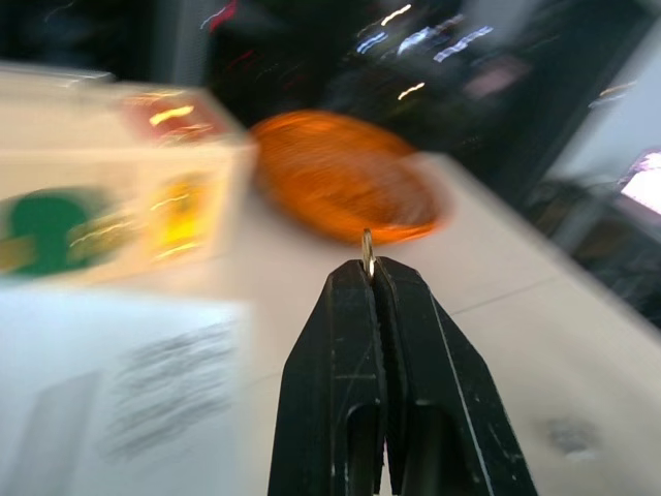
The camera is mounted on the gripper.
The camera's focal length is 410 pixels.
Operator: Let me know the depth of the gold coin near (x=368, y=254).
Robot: 10.0 cm
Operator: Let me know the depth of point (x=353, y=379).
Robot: 6.0 cm
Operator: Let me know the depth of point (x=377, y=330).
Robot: 7.0 cm
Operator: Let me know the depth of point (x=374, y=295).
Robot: 8.5 cm
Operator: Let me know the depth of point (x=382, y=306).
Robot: 7.8 cm
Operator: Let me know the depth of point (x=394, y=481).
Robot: 6.5 cm
